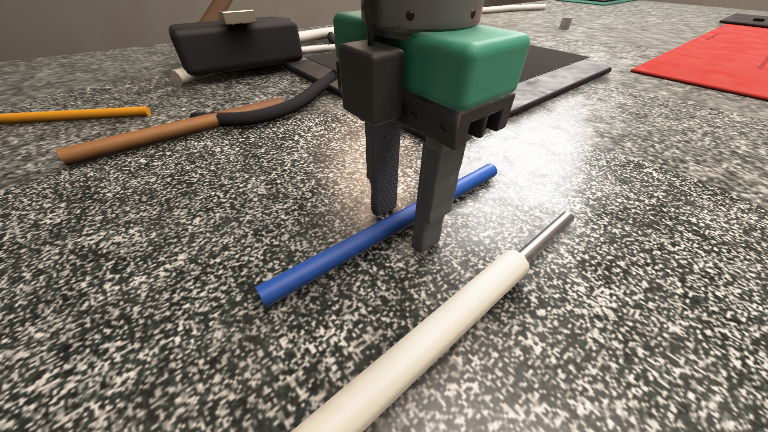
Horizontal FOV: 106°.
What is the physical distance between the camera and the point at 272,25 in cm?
54.5

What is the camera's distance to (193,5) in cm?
158.3

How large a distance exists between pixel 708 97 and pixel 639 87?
0.11 meters

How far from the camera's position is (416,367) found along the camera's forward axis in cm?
15.7

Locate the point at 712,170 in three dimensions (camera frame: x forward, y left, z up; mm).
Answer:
(344, -388, 54)

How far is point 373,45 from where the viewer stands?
0.489ft

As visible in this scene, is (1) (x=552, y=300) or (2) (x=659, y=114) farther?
(2) (x=659, y=114)

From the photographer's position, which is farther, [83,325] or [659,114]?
[659,114]

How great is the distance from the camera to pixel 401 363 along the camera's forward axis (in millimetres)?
155

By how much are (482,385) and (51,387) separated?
9.51 inches

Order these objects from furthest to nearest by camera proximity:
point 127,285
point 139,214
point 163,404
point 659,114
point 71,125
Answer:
point 659,114
point 71,125
point 139,214
point 127,285
point 163,404

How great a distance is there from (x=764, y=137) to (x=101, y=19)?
2.30 m

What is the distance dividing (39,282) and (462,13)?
1.086 feet

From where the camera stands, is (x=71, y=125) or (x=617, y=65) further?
(x=617, y=65)

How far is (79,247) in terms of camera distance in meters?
0.24

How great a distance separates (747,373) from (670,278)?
0.07 m

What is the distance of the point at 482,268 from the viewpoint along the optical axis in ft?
0.75

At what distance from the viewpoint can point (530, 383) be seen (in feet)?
0.55

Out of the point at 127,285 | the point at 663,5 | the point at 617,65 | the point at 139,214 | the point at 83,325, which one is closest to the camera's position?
the point at 83,325

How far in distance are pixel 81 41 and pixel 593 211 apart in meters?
2.16

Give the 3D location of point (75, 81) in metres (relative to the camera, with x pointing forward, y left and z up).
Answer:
(0.538, 0.570, 0.248)

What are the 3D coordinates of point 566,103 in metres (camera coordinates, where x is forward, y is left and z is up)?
(0.497, -0.311, 0.192)

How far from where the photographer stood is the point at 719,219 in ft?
0.91
